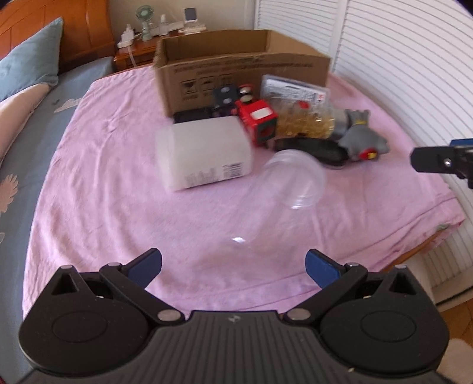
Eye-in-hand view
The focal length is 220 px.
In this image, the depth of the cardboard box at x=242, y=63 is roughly 0.243 m.
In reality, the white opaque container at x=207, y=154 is 0.083 m wide.
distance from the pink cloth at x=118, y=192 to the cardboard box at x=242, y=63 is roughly 0.213 m
